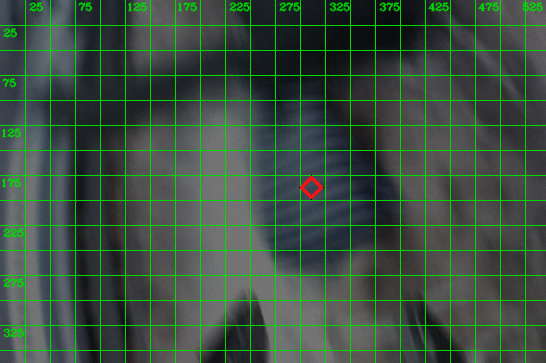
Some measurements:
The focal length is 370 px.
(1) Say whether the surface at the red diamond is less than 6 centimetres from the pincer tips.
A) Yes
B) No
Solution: B
